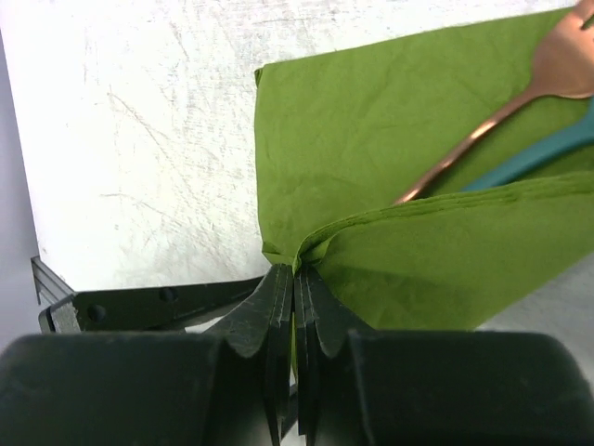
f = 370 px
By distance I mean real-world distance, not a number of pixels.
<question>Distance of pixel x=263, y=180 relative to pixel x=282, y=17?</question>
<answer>Around 89 millimetres, point to point.</answer>
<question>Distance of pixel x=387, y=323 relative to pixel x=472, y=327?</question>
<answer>Around 34 millimetres, point to point.</answer>
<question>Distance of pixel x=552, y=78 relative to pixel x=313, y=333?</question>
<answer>Around 115 millimetres, point to point.</answer>
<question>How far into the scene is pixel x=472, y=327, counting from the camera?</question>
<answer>It's roughly 148 millimetres from the lens.</answer>
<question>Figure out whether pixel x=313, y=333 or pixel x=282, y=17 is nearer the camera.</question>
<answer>Looks like pixel x=313, y=333.</answer>
